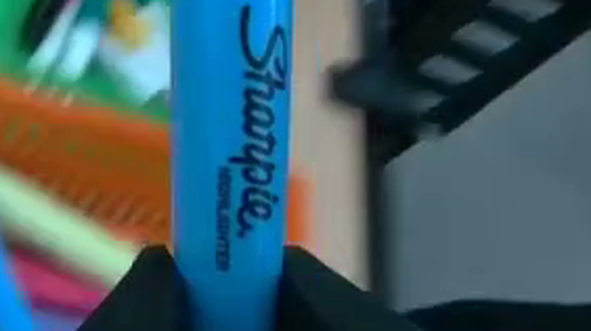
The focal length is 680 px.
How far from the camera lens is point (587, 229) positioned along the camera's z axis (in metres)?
1.82

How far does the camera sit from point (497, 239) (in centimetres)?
163.2

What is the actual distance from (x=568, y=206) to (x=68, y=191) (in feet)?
5.75

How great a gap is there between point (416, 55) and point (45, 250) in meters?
0.46

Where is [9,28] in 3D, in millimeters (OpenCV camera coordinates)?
(-109, -53, 244)

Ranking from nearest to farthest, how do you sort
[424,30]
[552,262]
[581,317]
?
[424,30] < [581,317] < [552,262]

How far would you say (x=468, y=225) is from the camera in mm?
1608

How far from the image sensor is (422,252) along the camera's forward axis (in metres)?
1.49

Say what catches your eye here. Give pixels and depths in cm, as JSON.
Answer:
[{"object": "blue Sharpie marker", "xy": [229, 86], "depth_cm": 8.9}]

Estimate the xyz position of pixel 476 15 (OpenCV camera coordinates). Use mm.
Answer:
(139, -119, 574)

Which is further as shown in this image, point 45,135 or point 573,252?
point 573,252

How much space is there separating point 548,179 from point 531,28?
133.8 centimetres

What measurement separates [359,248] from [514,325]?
12.31 inches

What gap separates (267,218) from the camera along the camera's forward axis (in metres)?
0.09

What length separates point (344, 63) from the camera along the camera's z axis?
375 millimetres

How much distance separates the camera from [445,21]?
57.7 centimetres

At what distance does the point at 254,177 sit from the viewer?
0.301 feet

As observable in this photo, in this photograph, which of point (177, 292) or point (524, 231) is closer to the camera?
point (177, 292)
